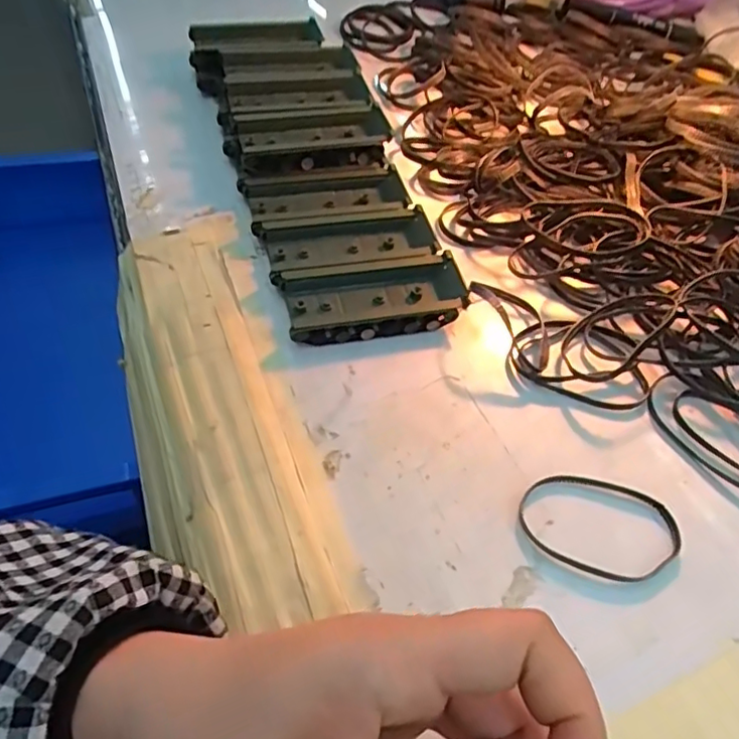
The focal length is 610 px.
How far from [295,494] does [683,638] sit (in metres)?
0.17

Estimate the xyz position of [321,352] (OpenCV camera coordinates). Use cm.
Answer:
(-2.5, -0.9, 32.6)

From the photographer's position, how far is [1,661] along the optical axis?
0.533 ft

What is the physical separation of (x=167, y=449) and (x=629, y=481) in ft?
0.71

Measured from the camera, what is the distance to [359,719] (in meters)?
0.15

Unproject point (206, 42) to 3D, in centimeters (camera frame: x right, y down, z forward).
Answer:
(-12.3, -24.7, 46.3)

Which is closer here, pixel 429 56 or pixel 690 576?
pixel 690 576

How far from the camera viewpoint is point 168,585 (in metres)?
0.20

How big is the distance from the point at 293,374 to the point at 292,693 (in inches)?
7.07

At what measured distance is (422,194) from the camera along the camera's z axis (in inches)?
16.51

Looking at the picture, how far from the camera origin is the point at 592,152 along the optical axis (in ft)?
1.42

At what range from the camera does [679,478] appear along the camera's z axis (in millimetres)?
293

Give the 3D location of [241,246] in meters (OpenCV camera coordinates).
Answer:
(-0.078, -0.075, 0.371)

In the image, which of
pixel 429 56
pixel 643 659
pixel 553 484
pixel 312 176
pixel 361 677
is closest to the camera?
pixel 361 677

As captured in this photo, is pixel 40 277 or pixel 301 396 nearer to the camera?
pixel 301 396

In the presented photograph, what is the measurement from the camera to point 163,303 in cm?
33.6

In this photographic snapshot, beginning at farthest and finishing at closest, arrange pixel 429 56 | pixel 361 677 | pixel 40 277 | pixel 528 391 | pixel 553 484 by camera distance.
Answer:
pixel 40 277, pixel 429 56, pixel 528 391, pixel 553 484, pixel 361 677

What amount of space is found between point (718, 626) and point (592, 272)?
193mm

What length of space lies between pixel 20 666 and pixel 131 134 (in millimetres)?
388

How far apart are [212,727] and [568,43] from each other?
577mm

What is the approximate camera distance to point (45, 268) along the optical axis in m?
0.62

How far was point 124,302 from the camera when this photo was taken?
349 millimetres

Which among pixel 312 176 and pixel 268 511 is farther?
pixel 312 176
